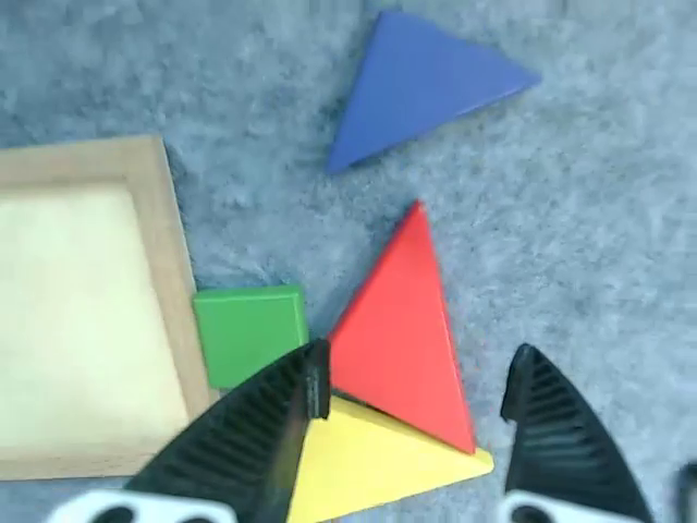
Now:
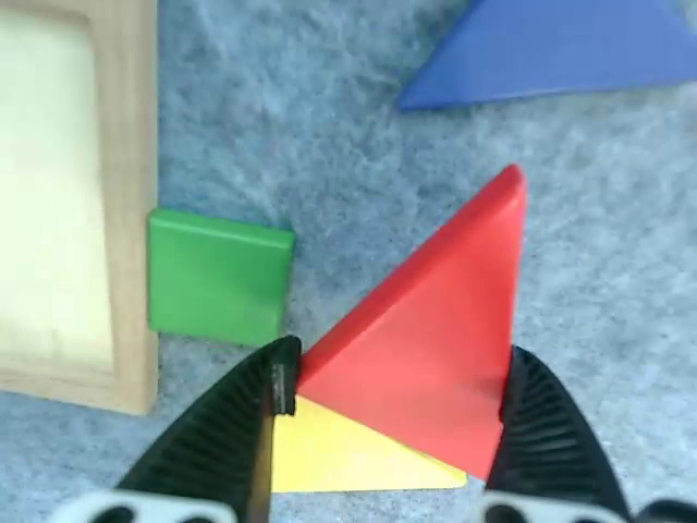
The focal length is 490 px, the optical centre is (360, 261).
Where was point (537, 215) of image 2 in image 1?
[462, 217]
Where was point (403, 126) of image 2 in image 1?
[336, 184]
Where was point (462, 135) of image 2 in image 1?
[381, 177]
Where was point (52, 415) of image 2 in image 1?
hidden
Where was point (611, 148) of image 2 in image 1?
[495, 153]
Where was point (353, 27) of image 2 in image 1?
[279, 128]
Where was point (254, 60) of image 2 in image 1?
[219, 171]
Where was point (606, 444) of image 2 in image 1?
[608, 397]
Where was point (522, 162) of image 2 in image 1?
[434, 183]
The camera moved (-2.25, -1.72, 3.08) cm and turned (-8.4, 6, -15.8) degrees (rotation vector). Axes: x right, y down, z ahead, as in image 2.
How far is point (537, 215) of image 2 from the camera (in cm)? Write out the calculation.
In image 1: (462, 217)
Lens distortion: small
Without the rotation = (462, 217) rotated by (8.4, -6, 15.8) degrees = (429, 168)
Disparity in x = 429 − 537 = -108 px
Pixels from centre = 429 − 360 = 69 px
Depth = (focal length × move right − pixels from centre × move ahead) ÷ disparity = (490 × (-2.25) − 69 × 3.08) ÷ (-108) = (-1102.5 − 212.52) ÷ (-108) = -1315.02 ÷ (-108) = 12.2 cm
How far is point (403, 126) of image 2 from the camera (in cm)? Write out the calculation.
In image 1: (336, 184)
Lens distortion: small
Without the rotation = (336, 184) rotated by (8.4, -6, 15.8) degrees = (316, 97)
Disparity in x = 316 − 403 = -87 px
Pixels from centre = 316 − 360 = -44 px
Depth = (focal length × move right − pixels from centre × move ahead) ÷ disparity = (490 × (-2.25) − (-44) × 3.08) ÷ (-87) = (-1102.5 − (-135.52)) ÷ (-87) = -966.98 ÷ (-87) = 11.1 cm
